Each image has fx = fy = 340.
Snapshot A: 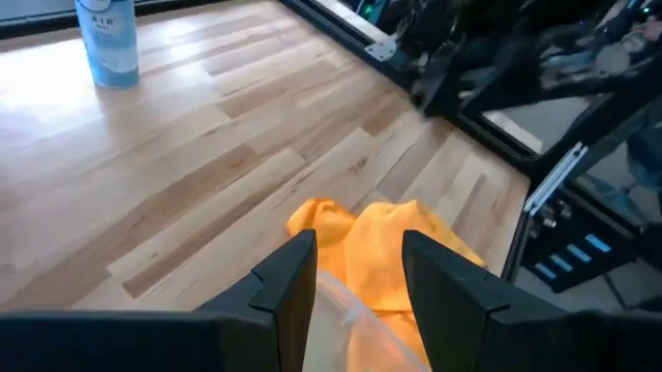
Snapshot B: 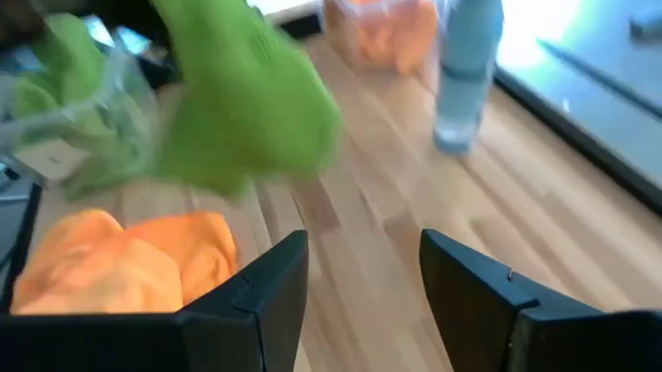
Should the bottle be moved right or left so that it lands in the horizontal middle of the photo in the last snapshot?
Left.
